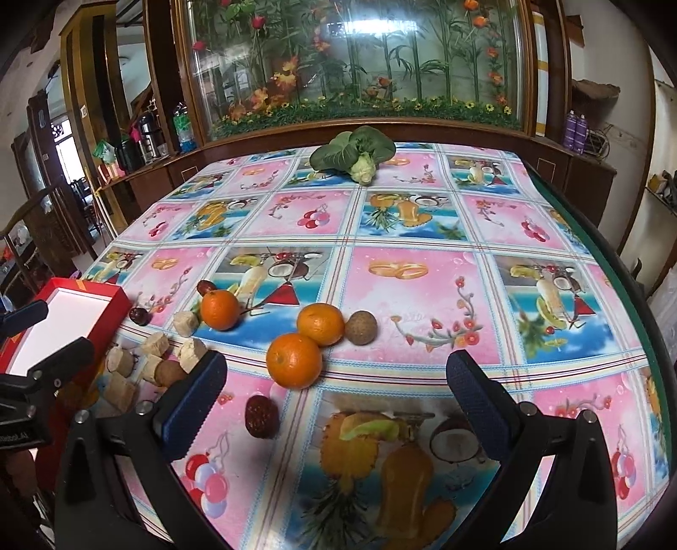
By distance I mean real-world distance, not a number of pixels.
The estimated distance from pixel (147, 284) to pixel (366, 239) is 26 centimetres.
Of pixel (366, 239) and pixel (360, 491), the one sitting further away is pixel (366, 239).
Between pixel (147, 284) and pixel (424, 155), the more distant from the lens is pixel (424, 155).
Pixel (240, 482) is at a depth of 10 centimetres.
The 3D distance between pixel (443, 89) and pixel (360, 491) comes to 136 centimetres.
